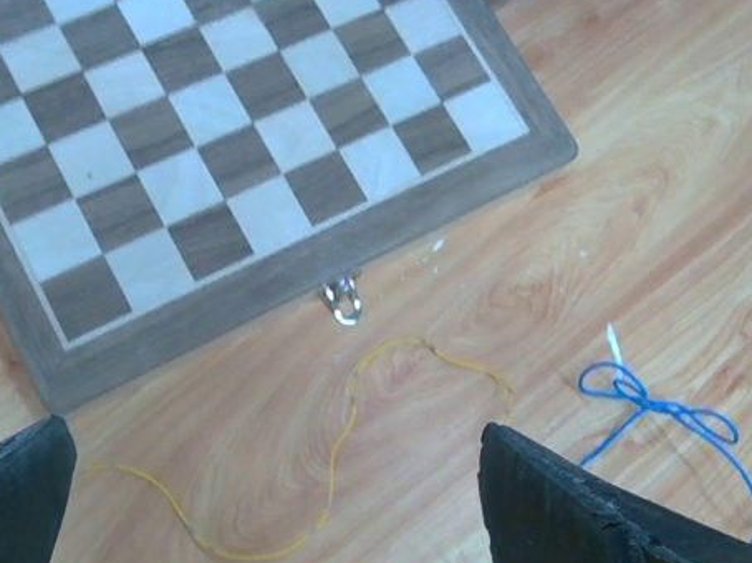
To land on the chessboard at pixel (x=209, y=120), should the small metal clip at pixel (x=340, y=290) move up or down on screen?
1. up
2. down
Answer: 1. up
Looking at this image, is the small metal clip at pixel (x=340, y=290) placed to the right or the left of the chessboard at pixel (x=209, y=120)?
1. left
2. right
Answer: 2. right
